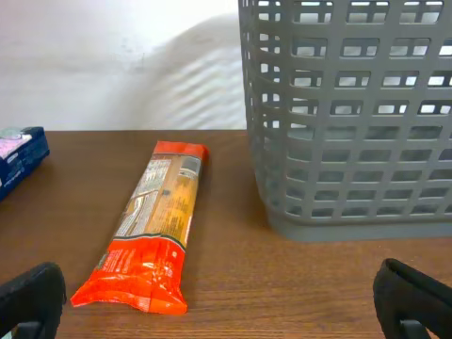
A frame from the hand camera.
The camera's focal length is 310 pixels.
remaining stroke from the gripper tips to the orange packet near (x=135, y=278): 0.12 metres
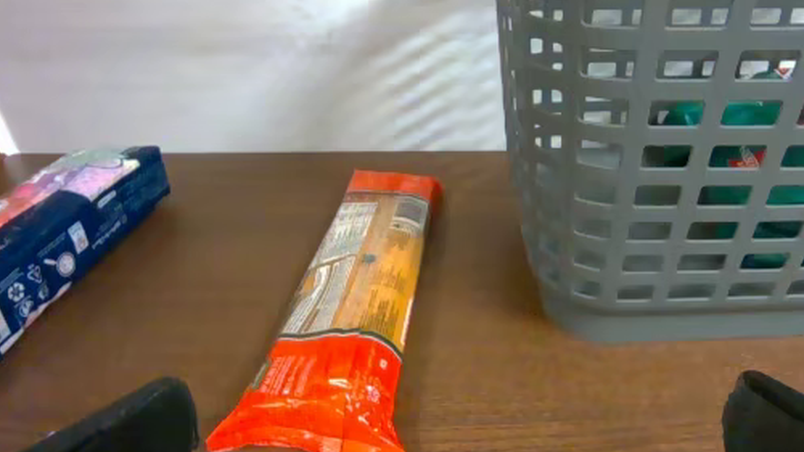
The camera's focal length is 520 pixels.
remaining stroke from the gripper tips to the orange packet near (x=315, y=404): 0.12 metres
